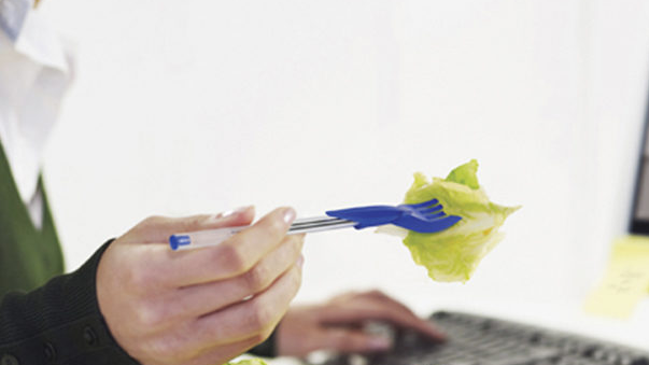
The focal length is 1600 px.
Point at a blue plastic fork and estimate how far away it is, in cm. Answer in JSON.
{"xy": [342, 219], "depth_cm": 74.1}
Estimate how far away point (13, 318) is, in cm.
83.3
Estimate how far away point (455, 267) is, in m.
0.810
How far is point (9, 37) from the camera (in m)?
1.280
